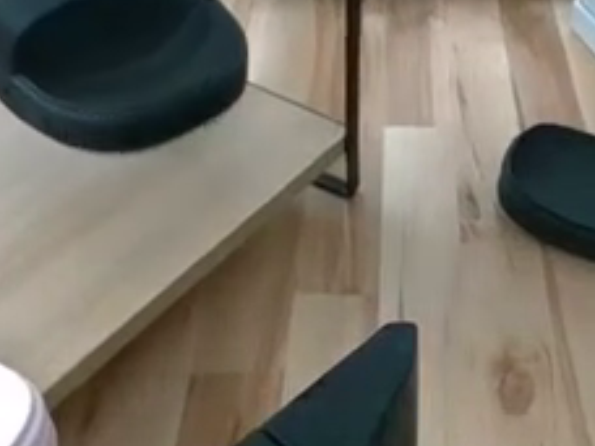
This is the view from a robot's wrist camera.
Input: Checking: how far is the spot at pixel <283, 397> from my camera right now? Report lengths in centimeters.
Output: That's 40.6 cm.
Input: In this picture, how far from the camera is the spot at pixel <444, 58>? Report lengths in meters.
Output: Close to 0.614 m.
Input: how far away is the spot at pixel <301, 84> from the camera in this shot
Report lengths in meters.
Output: I'd estimate 0.597 m.
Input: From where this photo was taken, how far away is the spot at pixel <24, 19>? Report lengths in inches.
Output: Its depth is about 13.0 in.
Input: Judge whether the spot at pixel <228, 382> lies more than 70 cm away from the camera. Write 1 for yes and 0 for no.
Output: 0
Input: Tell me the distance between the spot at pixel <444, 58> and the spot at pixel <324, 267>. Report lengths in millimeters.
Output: About 228 mm, straight-line.
